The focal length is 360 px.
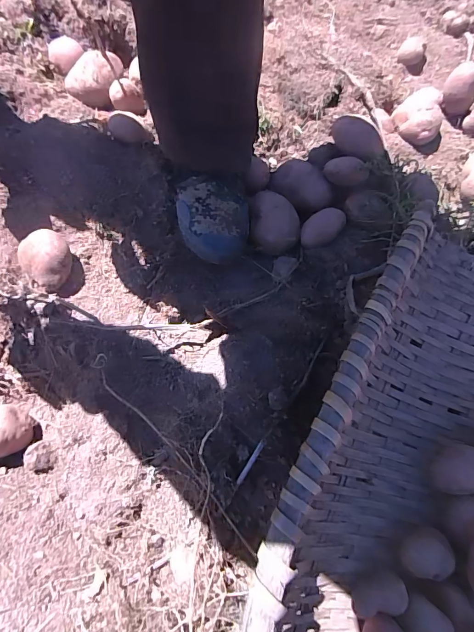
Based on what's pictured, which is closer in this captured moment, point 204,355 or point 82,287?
point 204,355

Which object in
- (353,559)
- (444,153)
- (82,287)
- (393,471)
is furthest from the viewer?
(444,153)

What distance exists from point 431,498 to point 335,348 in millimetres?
171

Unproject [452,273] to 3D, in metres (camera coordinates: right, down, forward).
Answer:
(0.213, -0.042, 0.358)

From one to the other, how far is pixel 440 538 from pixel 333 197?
393mm

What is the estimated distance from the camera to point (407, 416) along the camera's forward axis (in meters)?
0.34

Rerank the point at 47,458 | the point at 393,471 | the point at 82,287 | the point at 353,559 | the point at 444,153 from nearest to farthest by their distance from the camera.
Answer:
the point at 353,559 < the point at 393,471 < the point at 47,458 < the point at 82,287 < the point at 444,153

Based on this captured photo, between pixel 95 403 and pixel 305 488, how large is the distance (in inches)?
10.24

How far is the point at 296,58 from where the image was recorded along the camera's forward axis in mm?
523

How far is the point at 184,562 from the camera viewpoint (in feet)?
1.09

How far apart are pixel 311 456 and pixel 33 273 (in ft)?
1.28

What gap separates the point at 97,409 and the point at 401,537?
315 millimetres

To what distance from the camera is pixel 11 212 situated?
18.71 inches

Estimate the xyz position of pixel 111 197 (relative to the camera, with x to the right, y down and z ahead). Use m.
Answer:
(-0.166, -0.157, 0.479)

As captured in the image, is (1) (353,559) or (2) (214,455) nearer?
(1) (353,559)

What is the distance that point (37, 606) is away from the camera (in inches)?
12.58

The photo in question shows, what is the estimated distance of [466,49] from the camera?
23.63 inches

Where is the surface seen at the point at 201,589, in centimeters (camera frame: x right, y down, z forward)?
(-3.1, 23.9, 31.6)

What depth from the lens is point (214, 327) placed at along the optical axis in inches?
16.90

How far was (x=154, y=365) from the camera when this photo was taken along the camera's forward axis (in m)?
0.44

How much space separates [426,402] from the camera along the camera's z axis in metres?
0.34

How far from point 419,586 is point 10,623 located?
34.6cm

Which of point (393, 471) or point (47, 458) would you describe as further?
point (47, 458)
